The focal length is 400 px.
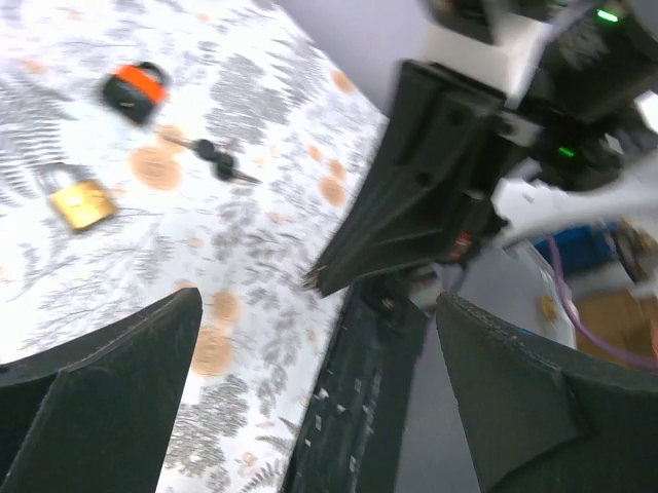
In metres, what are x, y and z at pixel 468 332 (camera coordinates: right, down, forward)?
(0.043, 0.024, 0.118)

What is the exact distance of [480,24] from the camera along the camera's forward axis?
0.589ft

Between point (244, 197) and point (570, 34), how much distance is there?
0.303 metres

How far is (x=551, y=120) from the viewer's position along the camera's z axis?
255 mm

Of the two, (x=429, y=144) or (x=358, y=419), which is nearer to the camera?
(x=429, y=144)

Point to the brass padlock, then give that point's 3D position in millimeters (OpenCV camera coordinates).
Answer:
(81, 201), at (-182, -37, 304)

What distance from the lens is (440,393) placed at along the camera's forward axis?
0.506 meters

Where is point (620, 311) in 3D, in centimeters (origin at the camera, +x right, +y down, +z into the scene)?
(148.3, 30.5, 197.3)

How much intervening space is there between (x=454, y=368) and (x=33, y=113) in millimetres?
358

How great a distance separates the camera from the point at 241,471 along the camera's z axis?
12.49 inches

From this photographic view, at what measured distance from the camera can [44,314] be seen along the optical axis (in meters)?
0.272

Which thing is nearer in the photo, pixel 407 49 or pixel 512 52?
pixel 512 52

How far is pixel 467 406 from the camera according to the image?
0.119m

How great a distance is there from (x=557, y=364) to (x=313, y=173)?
44.1 centimetres

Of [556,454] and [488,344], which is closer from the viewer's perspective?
[556,454]

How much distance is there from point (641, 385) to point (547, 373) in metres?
0.016

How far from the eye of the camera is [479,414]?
110 mm

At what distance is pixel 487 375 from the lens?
105 millimetres

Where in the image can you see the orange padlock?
[136, 86]
